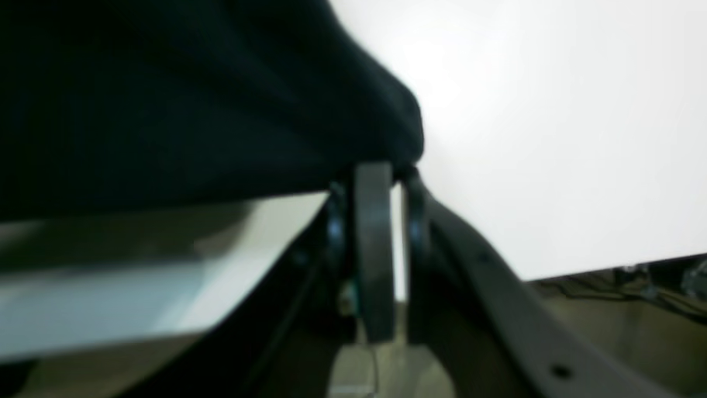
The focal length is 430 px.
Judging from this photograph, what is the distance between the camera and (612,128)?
21.1cm

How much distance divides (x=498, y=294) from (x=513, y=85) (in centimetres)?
13.8

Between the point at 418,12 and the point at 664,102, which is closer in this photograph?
the point at 418,12

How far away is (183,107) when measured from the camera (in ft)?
0.42

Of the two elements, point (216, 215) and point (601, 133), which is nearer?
point (216, 215)

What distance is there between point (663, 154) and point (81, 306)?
287 millimetres

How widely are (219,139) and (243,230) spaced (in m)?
0.03

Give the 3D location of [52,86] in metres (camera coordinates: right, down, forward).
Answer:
(-0.078, -0.029, 0.120)

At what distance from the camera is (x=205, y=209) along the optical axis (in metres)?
0.14

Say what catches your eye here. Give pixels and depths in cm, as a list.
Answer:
- cloth (91, 77): 12.3 cm

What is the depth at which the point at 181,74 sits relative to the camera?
0.13m

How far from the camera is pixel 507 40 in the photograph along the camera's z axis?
175 millimetres

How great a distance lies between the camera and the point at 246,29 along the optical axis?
12.8cm

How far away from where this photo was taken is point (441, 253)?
8.5 centimetres

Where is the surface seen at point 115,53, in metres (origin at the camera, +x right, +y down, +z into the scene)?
(-0.063, -0.039, 0.123)

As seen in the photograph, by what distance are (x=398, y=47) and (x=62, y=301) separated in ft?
0.45

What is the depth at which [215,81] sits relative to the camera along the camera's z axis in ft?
0.42
